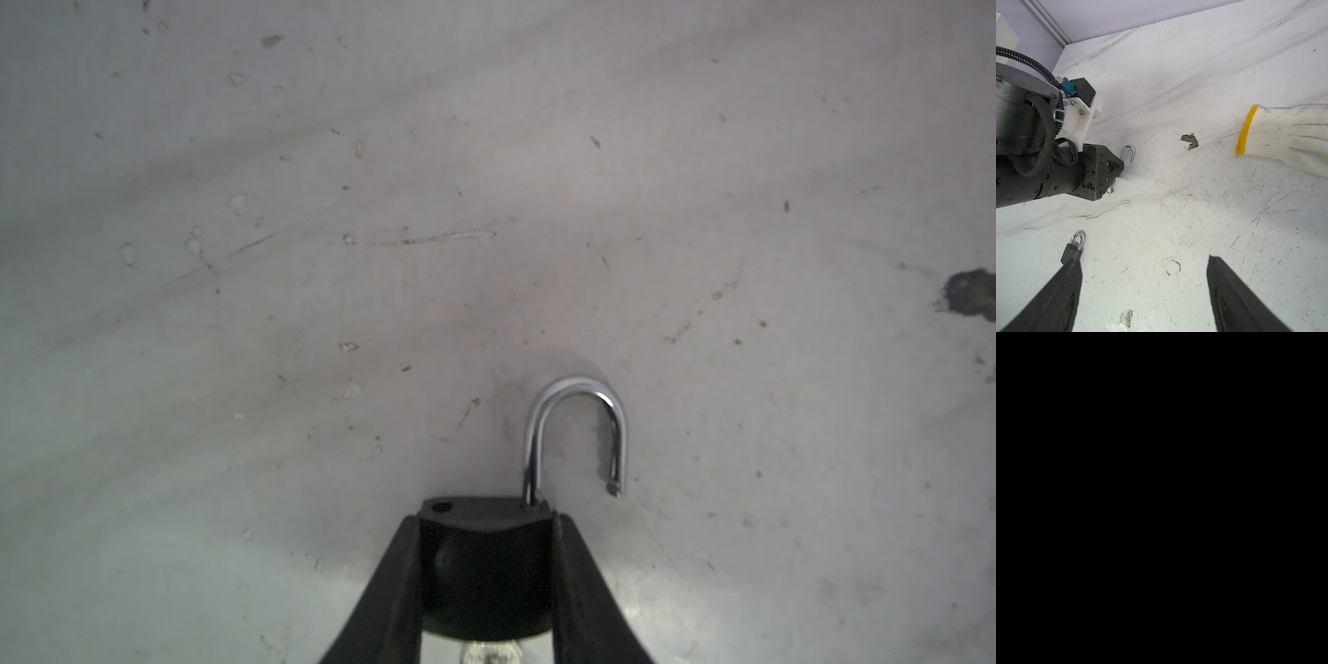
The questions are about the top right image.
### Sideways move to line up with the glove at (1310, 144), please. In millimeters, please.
right by 188 mm

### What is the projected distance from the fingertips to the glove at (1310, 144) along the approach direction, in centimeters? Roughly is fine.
13 cm

